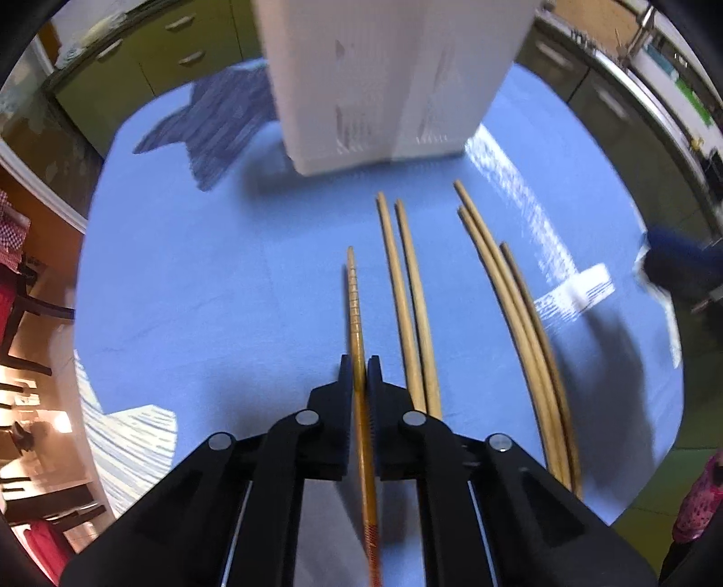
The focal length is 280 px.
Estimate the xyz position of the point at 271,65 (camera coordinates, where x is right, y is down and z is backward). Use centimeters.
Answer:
(-3.9, -10.4, -8.8)

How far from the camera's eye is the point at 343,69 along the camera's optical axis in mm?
97

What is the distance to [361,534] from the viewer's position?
0.113 m

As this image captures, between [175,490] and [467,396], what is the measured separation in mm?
142

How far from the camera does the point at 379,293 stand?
15.3cm

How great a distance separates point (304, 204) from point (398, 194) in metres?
0.061

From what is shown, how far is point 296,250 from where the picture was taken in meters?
0.158

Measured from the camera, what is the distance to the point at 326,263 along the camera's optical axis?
156 millimetres

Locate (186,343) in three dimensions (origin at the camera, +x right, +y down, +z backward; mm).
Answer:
(-101, 27, -139)

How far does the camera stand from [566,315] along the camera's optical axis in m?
0.155

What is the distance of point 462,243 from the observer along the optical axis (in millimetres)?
164

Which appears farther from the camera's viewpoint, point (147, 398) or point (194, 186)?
point (194, 186)

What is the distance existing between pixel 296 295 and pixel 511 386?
137mm

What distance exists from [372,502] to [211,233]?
0.181 metres

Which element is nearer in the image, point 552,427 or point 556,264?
point 552,427

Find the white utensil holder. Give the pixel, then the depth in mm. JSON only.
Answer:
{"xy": [389, 77], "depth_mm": 106}

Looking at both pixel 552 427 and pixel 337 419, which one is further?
pixel 552 427

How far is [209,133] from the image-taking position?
18.5cm
